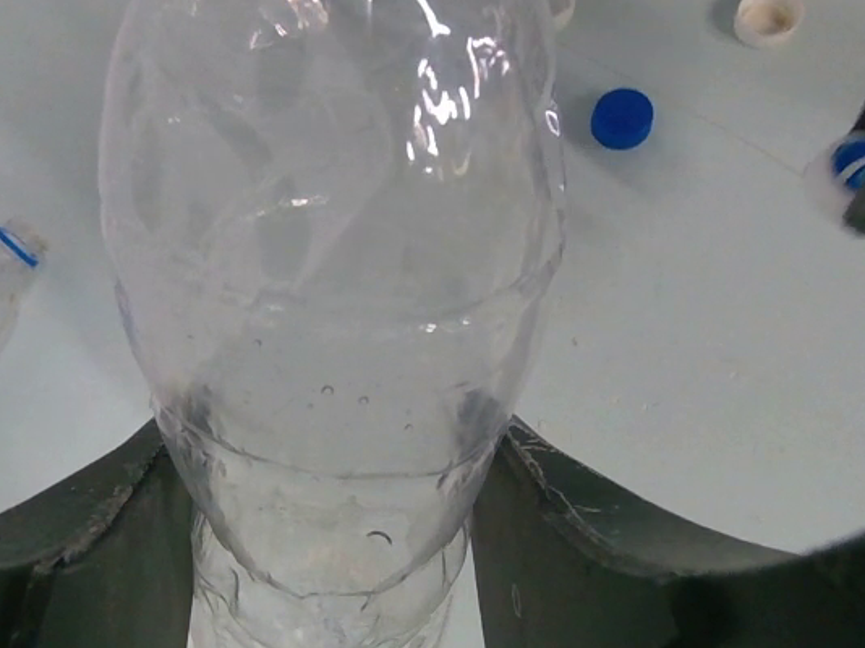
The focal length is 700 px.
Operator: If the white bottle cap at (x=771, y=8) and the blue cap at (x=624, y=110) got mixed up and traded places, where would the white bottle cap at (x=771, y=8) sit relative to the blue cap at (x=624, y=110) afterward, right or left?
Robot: left
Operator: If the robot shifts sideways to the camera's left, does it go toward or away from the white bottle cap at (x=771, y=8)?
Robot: away from
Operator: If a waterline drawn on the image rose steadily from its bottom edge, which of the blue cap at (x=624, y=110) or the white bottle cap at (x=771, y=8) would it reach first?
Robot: the blue cap
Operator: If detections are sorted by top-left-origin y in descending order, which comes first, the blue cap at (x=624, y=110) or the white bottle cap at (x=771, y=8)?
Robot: the blue cap
